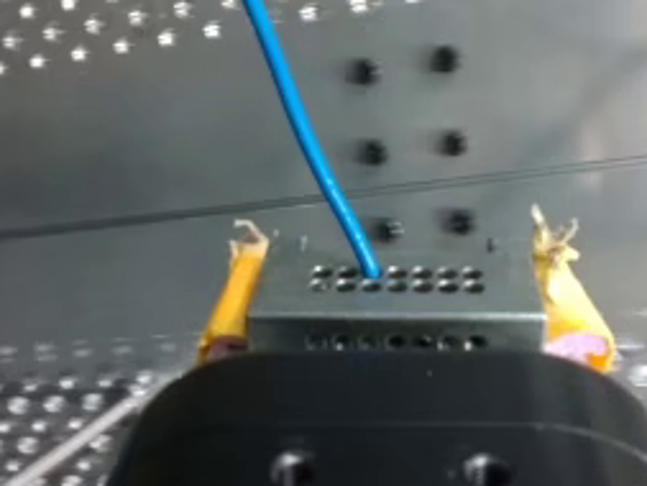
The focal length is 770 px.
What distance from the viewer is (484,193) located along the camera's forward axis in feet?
0.964

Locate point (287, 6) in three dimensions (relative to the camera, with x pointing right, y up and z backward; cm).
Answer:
(-1.4, 9.1, -29.8)

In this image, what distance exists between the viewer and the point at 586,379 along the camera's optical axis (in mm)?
85

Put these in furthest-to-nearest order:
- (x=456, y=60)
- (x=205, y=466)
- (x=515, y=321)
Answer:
1. (x=456, y=60)
2. (x=515, y=321)
3. (x=205, y=466)

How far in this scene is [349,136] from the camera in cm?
30.0

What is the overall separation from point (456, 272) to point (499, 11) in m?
0.193

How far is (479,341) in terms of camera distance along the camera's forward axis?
10.8cm

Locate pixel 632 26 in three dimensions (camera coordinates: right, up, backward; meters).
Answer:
(0.112, 0.079, -0.271)

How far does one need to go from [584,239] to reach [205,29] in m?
0.171

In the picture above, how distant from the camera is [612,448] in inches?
2.95

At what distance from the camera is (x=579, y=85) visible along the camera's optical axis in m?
0.280

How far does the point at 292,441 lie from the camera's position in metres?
0.078

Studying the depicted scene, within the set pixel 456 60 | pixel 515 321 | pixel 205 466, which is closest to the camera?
pixel 205 466

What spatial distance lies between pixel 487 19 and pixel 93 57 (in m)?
0.165

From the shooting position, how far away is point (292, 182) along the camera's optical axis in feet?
1.015

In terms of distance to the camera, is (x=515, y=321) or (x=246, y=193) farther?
(x=246, y=193)

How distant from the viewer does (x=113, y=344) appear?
0.353 meters

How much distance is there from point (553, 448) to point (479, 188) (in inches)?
8.94

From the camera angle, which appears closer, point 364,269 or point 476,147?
point 364,269

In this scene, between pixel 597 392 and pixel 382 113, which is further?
pixel 382 113

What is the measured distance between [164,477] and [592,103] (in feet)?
0.810

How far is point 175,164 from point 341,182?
73 millimetres

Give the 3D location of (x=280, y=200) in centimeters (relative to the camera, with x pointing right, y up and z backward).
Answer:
(-1.7, 1.7, -31.3)
